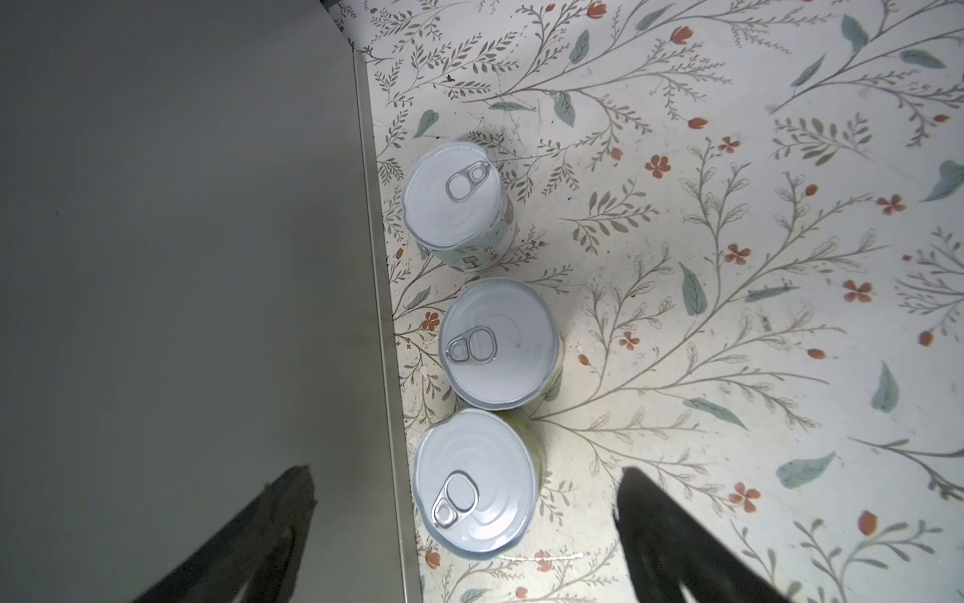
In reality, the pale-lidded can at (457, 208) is 7 cm wide.
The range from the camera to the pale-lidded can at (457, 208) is 23 cm.
